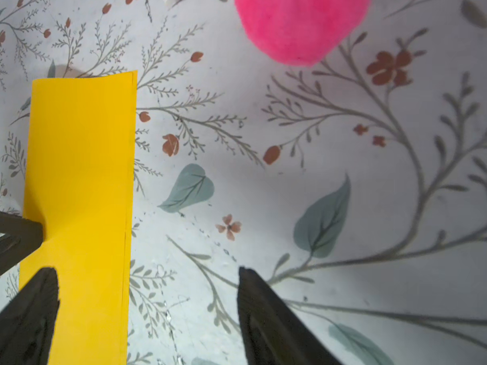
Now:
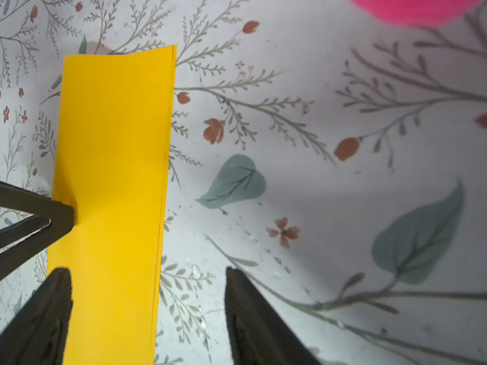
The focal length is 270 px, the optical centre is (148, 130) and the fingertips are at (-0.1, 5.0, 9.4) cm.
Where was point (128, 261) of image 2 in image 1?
[99, 269]
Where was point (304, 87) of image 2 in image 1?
[239, 106]
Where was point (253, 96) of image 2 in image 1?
[201, 114]
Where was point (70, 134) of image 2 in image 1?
[39, 153]
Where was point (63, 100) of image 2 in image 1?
[33, 121]
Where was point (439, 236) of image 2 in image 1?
[337, 217]
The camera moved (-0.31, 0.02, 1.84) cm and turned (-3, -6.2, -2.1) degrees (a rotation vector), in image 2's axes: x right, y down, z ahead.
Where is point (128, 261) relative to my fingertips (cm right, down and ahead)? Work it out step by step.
In image 1: (99, 269)
Lens distortion: small
Corrected for the turn = (99, 269) rotated by (3, 6.2, 2.1) degrees = (125, 248)
Parallax in y = 248 − 261 = -13 px
Pixels from centre = 248 − 130 = 118 px
Depth = (focal length × move down − pixels from centre × move ahead) ÷ parallax = (270 × 0.02 − 118 × 1.84) ÷ (-13) = (5.4 − 217.12) ÷ (-13) = -211.72 ÷ (-13) = 16.3 cm
Right of the camera ≈ -1.2 cm
Down from the camera ≈ 7.4 cm
From the fingertips = (right, down, depth) − fingertips = (-1.2, 7.4, 16.3) − (-0.1, 5.0, 9.4) = (-1.1, 2.4, 6.9) cm
Is that point where the fingertips would close? no
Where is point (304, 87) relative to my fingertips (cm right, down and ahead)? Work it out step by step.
In image 1: (239, 106)
Lens distortion: small
Corrected for the turn = (239, 106) rotated by (3, 6.2, 2.1) degrees = (275, 94)
Parallax in x = 275 − 304 = -29 px
Pixels from centre = 275 − 148 = 127 px
Depth = (focal length × move right − pixels from centre × move ahead) ÷ parallax = (270 × (-0.31) − 127 × 1.84) ÷ (-29) = (-83.7 − 233.68) ÷ (-29) = -317.38 ÷ (-29) = 10.9 cm
Right of the camera ≈ 6.3 cm
Down from the camera ≈ -1.6 cm
From the fingertips = (right, down, depth) − fingertips = (6.3, -1.6, 10.9) − (-0.1, 5.0, 9.4) = (6.4, -6.6, 1.5) cm
Is that point where the fingertips would close? no
